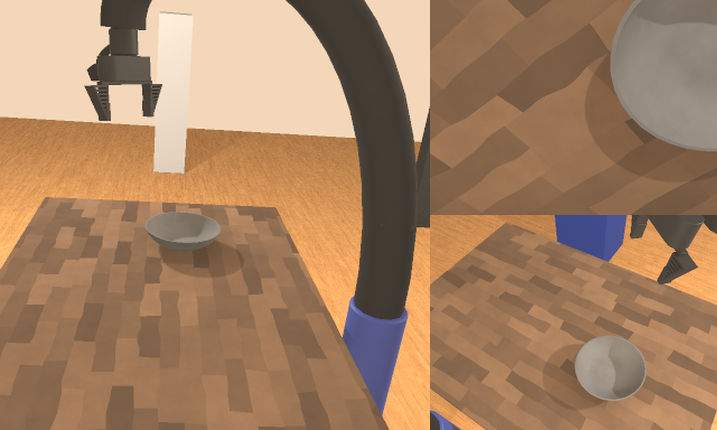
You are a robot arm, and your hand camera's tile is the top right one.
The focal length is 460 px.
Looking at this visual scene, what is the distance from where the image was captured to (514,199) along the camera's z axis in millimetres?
440

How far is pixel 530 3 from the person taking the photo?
1.052 feet

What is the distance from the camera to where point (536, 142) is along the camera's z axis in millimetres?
396

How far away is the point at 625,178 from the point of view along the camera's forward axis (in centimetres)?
40.9

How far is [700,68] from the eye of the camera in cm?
33.0
